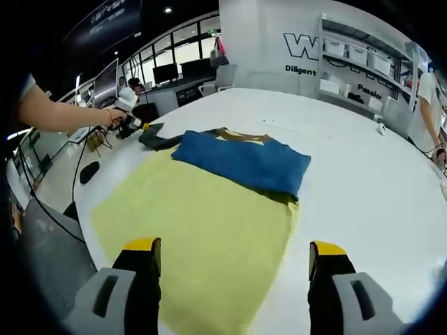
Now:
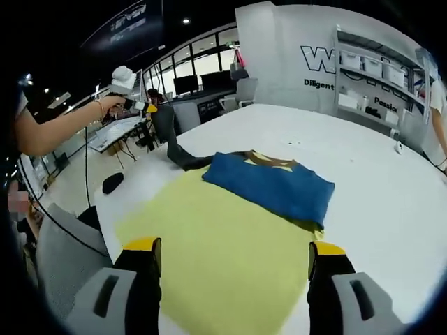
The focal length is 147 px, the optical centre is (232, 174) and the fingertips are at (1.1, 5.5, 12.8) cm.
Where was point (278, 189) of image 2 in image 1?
[249, 163]
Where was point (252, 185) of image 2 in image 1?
[222, 160]
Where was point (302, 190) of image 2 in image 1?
[275, 163]
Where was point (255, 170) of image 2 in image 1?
[226, 146]
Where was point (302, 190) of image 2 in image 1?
[274, 163]
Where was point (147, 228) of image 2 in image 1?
[118, 211]
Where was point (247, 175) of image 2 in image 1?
[217, 151]
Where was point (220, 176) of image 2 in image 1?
[189, 153]
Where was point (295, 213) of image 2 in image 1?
[267, 186]
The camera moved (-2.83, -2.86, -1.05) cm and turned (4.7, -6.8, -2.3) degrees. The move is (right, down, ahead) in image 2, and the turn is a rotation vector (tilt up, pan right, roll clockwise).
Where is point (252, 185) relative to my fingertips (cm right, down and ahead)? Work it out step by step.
In image 1: (222, 160)
Lens distortion: small
Corrected for the turn = (222, 160) rotated by (-4.7, 6.8, 2.3) degrees = (240, 172)
Disparity in y = 172 - 185 = -13 px
Pixels from centre = 172 - 174 = -2 px
Depth = (focal length * move down - pixels from centre * move ahead) / disparity = (147 * (-2.86) - (-2) * (-1.05)) / (-13) = (-420.42 - 2.1) / (-13) = -422.52 / (-13) = 32.5 cm
Right of the camera = (x - centre x) * depth / focal length = (252 - 232) * 32.5 / 147 = 4.4 cm
Down from the camera = (y - centre y) * depth / focal length = (185 - 174) * 32.5 / 147 = 2.4 cm
From the fingertips = (right, down, depth) - fingertips = (4.4, 2.4, 32.5) - (1.1, 5.5, 12.8) = (3.3, -3.1, 19.7) cm
Would the fingertips close on that exact spot? no
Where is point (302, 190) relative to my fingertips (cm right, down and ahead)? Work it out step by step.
In image 1: (275, 163)
Lens distortion: too large to triangulate
Estimated depth ≈ 28.7 cm
Right of the camera ≈ 14.9 cm
Down from the camera ≈ 3.2 cm
From the fingertips = (right, down, depth) - fingertips = (14.9, 3.2, 28.7) - (1.1, 5.5, 12.8) = (13.8, -2.3, 15.9) cm
Would the fingertips close on that exact spot? no
